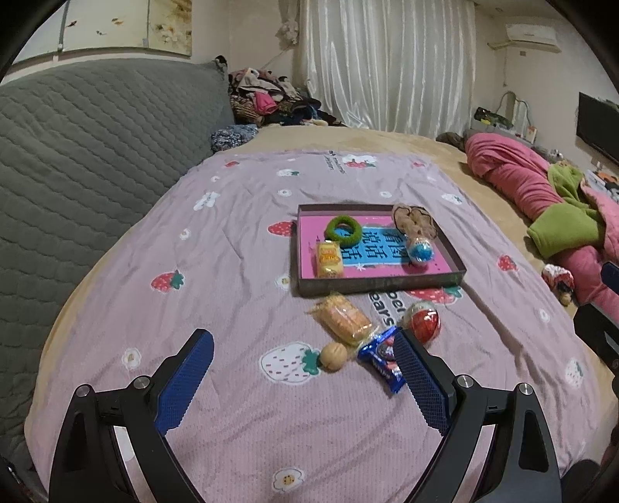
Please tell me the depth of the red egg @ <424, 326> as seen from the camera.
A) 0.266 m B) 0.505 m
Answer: A
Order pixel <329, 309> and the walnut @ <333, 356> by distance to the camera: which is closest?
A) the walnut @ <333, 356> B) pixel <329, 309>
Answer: A
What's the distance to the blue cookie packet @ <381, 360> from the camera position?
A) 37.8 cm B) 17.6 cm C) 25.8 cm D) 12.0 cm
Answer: C
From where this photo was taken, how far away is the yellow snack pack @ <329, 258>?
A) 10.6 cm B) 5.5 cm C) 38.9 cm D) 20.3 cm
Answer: C
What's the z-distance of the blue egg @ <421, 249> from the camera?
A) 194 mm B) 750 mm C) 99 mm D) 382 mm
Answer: D
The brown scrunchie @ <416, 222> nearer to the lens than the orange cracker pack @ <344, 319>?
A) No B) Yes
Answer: A
